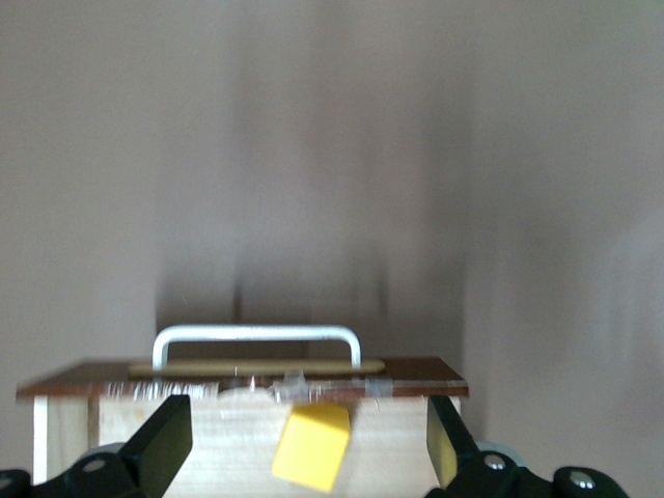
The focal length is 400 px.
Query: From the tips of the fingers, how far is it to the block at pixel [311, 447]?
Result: That's about 173 mm.
